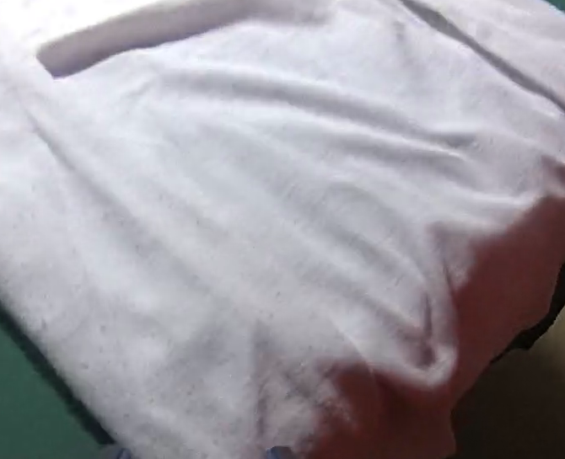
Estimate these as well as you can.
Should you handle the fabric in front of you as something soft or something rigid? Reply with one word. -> Soft
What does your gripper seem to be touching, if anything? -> Apparently the fabric's lower edge
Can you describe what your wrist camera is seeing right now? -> A pale, wrinkled piece of fabric fills most of the view, with a reddish area along its lower right side. Green shows at the left edge and in the upper right corner, and the lower right corner is dark.
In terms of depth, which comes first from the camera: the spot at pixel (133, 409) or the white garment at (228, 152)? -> The spot at pixel (133, 409).
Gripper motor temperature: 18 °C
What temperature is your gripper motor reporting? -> 18 °C
